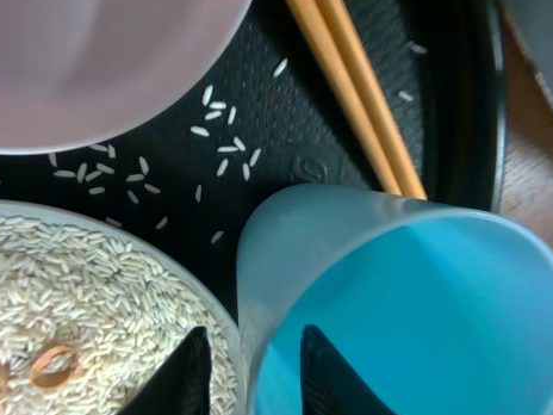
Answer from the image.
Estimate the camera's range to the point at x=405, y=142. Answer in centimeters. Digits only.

16.3

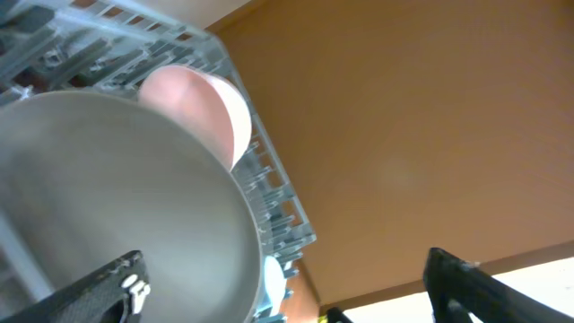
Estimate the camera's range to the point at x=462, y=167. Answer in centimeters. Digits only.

69.0

